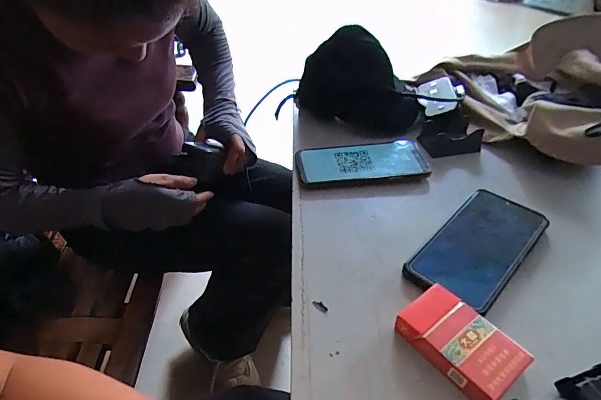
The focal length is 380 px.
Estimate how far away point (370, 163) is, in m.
0.497
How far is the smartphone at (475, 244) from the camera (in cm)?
39.2
